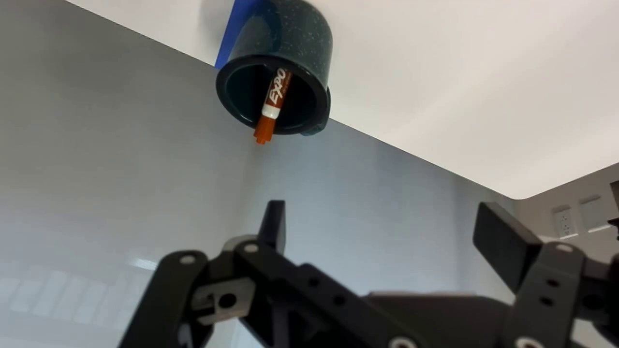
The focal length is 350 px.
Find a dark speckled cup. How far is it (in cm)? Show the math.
Position in the image: (284, 40)
Edges: (225, 65), (329, 68)
Span in the image = sqrt((329 - 225)^2 + (68 - 65)^2) = 104 px
Actual span ≈ 9.6 cm
Distance from the camera = focal length * actual span / span in the image = 350 * 9.6 / 104 = 32.3 cm
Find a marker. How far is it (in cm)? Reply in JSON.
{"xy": [278, 90], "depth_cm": 35.1}
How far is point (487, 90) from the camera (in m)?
0.392
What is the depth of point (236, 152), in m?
1.116
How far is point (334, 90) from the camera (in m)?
0.423
